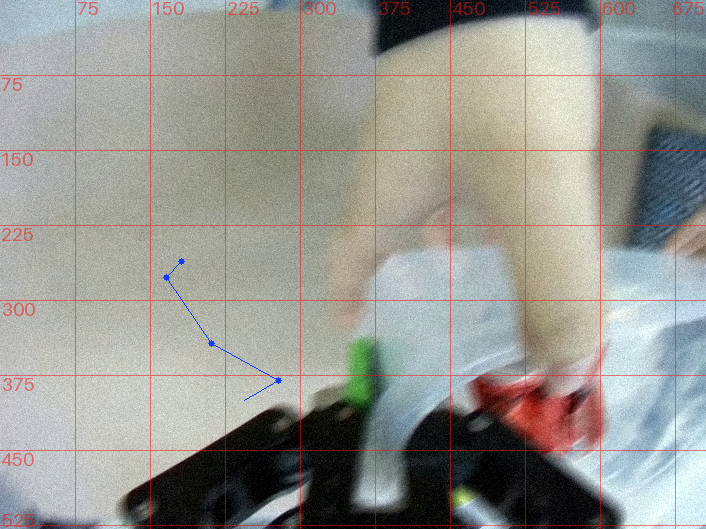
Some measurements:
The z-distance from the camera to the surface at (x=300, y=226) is thirty-three centimetres.
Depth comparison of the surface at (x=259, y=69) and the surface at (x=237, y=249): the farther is the surface at (x=237, y=249).
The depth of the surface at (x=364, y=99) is thirty centimetres.
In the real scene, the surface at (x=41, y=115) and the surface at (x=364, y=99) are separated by twenty-six centimetres, point to point.
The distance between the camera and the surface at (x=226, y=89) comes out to twenty-six centimetres.
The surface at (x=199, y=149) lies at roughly twenty-eight centimetres from the camera.
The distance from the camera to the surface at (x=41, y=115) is twenty-two centimetres.
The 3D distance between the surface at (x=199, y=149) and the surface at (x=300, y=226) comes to ten centimetres.
